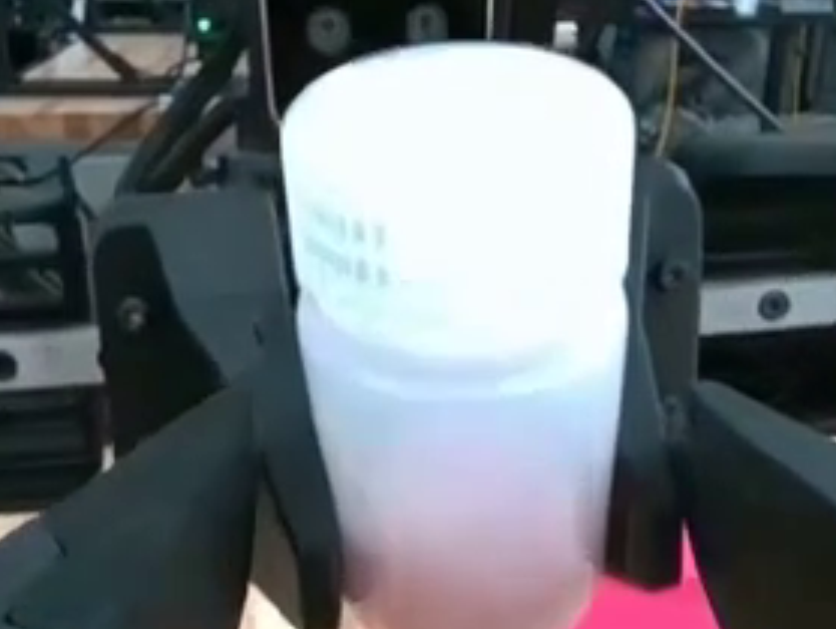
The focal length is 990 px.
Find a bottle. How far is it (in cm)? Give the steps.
Position in the image: (458, 380)
Edges: (302, 350), (627, 350)
Apparent size = 627 − 302 = 325 px
True size ≈ 3.1 cm
Distance from the camera = focal length × true size / apparent size = 990 × 3.1 / 325 = 9.4 cm
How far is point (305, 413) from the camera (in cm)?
10.7
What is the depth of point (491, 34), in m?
0.183
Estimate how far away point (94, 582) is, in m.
0.066
